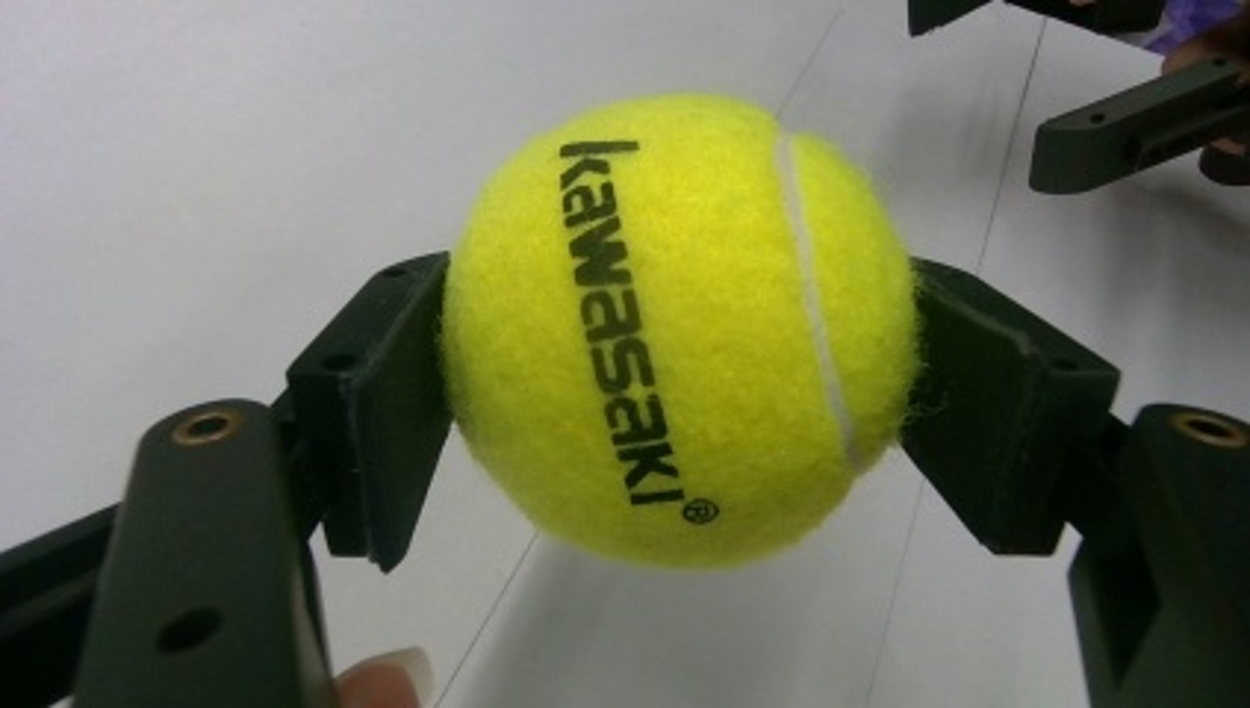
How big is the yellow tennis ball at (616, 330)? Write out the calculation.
Actual span: about 6.4 cm
Opposite edges: (443, 330), (915, 330)
Apparent span = 915 - 443 = 472 px
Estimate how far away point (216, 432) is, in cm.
7.5
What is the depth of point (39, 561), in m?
0.065
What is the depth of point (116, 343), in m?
0.177
